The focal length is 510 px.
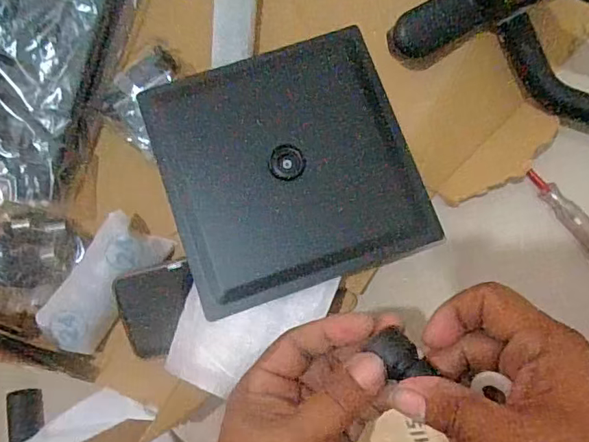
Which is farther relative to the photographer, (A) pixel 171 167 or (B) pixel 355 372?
(A) pixel 171 167

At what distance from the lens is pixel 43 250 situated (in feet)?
1.434

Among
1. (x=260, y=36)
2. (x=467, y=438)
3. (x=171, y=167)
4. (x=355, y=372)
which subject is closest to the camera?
(x=467, y=438)

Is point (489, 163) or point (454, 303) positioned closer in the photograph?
point (454, 303)

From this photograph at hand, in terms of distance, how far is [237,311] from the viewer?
15.06 inches

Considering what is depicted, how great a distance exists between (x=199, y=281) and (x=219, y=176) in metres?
0.083

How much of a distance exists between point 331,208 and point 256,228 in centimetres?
6.2

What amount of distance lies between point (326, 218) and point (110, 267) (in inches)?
7.19

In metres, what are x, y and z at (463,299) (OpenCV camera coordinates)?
(0.088, 0.041, 0.264)

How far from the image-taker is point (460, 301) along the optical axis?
10.42 inches

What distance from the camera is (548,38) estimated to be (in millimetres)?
413

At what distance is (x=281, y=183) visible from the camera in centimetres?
40.3

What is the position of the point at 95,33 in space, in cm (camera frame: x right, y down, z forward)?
(-17.0, -15.9, 43.1)

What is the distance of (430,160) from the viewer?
16.30 inches

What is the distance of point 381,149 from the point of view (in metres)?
0.407

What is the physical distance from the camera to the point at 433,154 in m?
0.415

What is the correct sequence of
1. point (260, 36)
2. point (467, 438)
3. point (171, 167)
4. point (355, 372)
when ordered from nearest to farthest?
1. point (467, 438)
2. point (355, 372)
3. point (171, 167)
4. point (260, 36)

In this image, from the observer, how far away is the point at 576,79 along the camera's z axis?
0.418 metres

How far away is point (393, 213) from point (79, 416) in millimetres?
321

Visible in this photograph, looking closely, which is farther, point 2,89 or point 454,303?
point 2,89

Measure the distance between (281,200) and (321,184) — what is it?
34 millimetres

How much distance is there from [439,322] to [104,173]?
332mm

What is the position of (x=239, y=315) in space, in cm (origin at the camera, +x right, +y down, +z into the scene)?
(-4.1, 7.1, 37.9)
